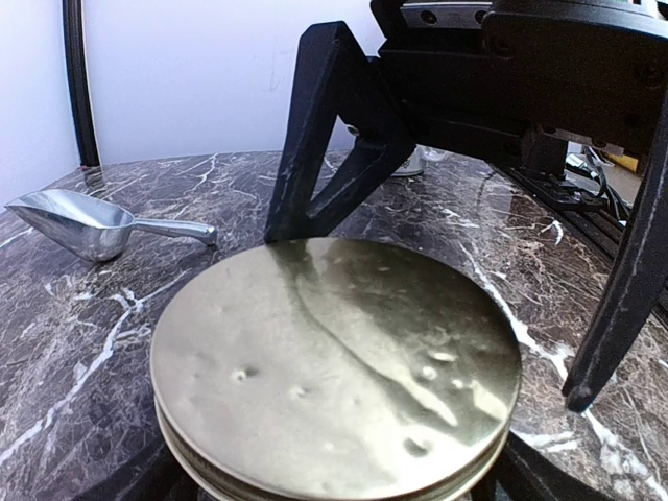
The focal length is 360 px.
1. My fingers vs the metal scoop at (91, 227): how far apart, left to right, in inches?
left 6.4
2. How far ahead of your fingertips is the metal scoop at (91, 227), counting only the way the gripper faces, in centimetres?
13.5
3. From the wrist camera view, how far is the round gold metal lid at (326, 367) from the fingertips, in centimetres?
4.3
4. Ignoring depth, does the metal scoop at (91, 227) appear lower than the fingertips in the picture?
no
